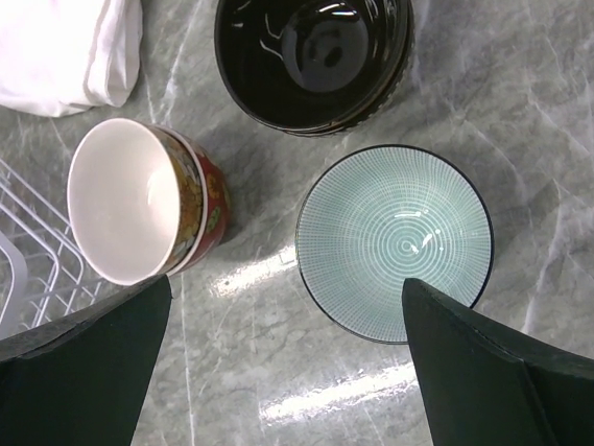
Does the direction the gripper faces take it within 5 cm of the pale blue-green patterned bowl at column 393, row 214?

No

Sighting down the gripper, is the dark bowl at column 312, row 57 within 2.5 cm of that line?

Yes

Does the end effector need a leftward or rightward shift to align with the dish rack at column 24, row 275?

Left

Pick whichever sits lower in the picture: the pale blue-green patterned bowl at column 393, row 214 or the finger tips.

The finger tips

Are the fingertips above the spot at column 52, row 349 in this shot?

Yes

